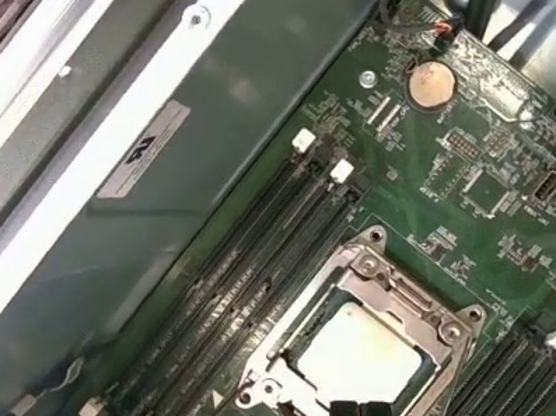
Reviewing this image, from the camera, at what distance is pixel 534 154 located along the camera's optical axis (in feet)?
0.773

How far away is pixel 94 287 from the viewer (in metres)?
0.192

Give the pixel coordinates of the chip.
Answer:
(359, 356)

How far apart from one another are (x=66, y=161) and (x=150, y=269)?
143 millimetres

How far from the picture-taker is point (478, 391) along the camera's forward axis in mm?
234

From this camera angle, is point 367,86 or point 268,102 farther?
point 367,86

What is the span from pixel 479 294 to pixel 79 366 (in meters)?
0.176

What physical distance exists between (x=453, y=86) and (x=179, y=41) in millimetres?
166

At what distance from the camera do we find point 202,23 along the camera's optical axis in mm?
101

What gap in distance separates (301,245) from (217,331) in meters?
0.053

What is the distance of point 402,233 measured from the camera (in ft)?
0.796

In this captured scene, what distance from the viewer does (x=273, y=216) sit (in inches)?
9.71

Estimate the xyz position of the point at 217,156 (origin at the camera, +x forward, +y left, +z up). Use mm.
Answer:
(203, 21, 19)

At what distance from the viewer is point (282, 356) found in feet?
0.804

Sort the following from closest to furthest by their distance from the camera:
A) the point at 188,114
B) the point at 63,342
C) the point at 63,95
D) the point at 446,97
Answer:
the point at 63,95
the point at 188,114
the point at 63,342
the point at 446,97

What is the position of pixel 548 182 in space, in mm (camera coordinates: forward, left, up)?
(225, -114, 11)

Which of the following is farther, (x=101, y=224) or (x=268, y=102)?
(x=268, y=102)

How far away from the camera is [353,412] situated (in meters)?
0.140
